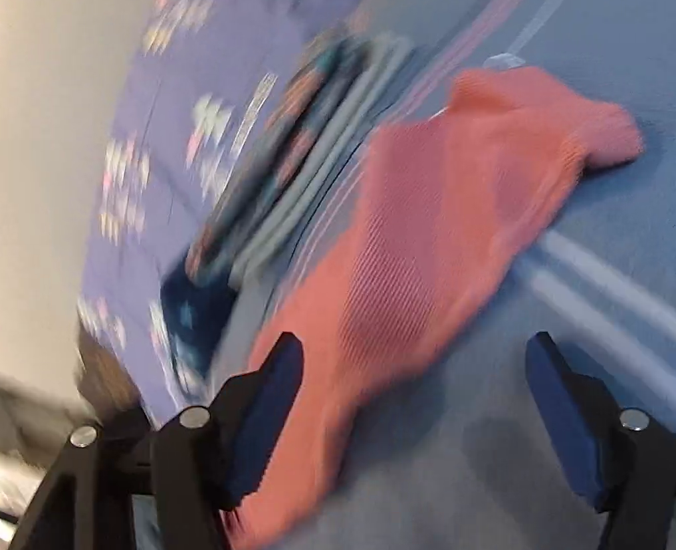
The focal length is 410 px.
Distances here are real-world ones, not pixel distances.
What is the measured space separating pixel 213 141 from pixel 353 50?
0.64m

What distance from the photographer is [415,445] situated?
14.4 cm

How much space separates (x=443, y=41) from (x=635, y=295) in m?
0.23

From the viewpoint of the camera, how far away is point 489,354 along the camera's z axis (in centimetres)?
12.9

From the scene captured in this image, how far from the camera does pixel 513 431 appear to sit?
0.11m

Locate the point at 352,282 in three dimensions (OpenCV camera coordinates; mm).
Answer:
(6, 3, 159)

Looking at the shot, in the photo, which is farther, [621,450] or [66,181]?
[66,181]

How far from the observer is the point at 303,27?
0.68m

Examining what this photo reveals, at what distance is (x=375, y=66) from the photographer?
27.7cm

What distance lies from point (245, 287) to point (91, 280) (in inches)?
47.58

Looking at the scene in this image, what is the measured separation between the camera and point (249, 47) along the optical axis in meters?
0.77

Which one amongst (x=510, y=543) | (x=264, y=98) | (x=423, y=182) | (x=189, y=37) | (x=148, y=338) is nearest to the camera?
(x=510, y=543)

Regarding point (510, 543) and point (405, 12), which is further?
point (405, 12)

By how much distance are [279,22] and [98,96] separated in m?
0.76

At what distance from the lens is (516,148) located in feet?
0.44

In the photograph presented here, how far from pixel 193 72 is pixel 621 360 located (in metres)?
1.04

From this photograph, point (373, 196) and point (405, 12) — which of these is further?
point (405, 12)

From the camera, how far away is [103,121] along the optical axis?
1118 mm

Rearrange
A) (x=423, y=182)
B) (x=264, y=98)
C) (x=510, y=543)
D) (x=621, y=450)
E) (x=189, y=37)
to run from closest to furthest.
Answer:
(x=621, y=450) < (x=510, y=543) < (x=423, y=182) < (x=264, y=98) < (x=189, y=37)

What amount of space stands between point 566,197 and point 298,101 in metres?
0.22

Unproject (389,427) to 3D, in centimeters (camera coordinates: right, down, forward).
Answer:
(1.9, 6.3, 16.0)

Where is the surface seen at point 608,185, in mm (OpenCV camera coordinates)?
(89, -29, 112)

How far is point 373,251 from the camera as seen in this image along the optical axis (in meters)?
0.16
